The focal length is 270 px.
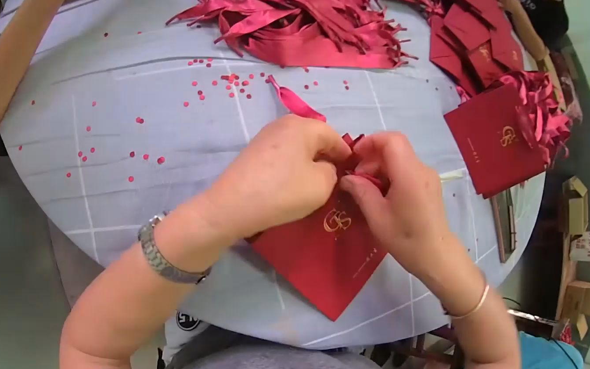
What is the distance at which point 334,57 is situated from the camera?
0.299 meters

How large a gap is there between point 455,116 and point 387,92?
0.135 m

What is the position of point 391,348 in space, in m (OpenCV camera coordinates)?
(0.555, 0.877, 1.209)

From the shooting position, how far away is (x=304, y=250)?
0.237m

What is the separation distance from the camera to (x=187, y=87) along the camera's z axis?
0.241 meters

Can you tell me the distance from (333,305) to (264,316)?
0.074 metres

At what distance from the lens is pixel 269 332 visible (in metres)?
0.240

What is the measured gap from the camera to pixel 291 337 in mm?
247

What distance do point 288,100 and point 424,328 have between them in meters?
0.338

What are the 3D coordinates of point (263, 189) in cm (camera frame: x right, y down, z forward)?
(-1.8, 0.3, 15.1)

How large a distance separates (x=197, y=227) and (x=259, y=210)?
0.122 ft

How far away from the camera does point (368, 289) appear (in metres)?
0.281

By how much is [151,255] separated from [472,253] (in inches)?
17.27

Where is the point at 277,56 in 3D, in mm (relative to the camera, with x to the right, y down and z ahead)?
(-17, -140, 270)

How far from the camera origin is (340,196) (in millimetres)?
248

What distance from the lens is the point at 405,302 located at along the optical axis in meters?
0.302

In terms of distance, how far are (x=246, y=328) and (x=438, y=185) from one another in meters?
0.218

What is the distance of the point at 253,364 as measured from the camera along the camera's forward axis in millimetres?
230
